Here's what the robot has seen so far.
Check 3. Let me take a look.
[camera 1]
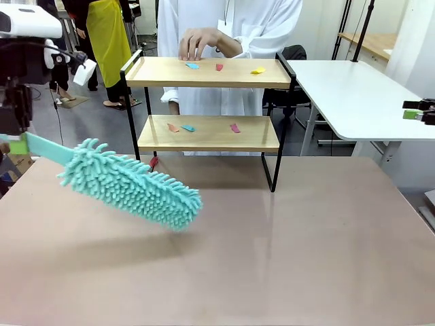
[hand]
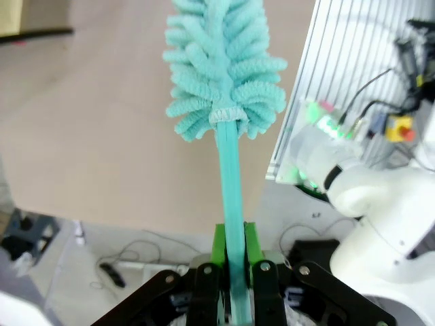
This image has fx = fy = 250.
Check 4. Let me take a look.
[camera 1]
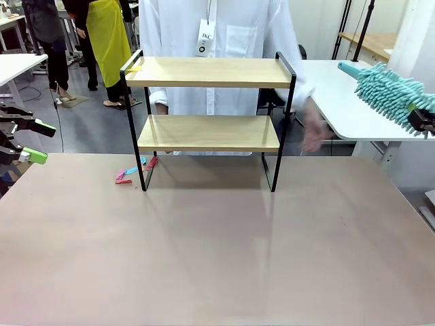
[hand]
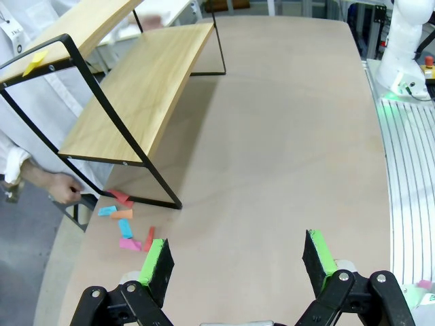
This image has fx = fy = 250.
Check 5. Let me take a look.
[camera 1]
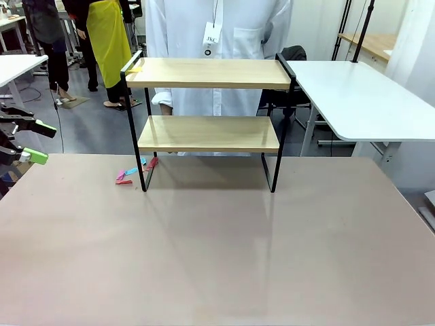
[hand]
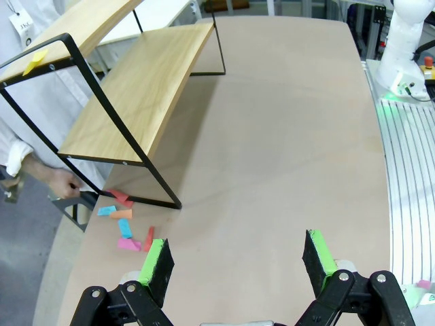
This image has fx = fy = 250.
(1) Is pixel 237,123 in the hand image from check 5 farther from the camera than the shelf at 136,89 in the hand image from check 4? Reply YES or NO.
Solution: YES.
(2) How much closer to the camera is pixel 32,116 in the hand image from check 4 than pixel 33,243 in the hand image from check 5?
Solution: 97.3 cm.
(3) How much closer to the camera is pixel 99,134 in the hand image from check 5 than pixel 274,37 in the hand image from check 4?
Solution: 35.2 cm.
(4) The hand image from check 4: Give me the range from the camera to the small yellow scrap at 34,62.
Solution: 19.4 cm.
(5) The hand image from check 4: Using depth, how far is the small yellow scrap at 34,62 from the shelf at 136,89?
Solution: 23.8 cm.
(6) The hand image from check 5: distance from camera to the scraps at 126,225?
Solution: 46.1 cm.
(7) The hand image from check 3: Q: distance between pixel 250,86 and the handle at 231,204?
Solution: 5.5 cm.
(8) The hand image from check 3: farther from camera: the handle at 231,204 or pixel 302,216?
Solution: Pixel 302,216.
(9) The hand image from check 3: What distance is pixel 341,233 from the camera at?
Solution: 199.0 cm.
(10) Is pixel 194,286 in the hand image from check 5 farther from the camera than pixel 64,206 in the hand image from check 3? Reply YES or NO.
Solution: NO.
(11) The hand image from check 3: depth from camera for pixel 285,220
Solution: 179.5 cm.
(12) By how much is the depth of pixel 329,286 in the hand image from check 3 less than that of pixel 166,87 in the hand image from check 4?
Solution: 32.2 cm.
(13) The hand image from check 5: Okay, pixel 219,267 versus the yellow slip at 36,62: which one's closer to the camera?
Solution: The yellow slip at 36,62.
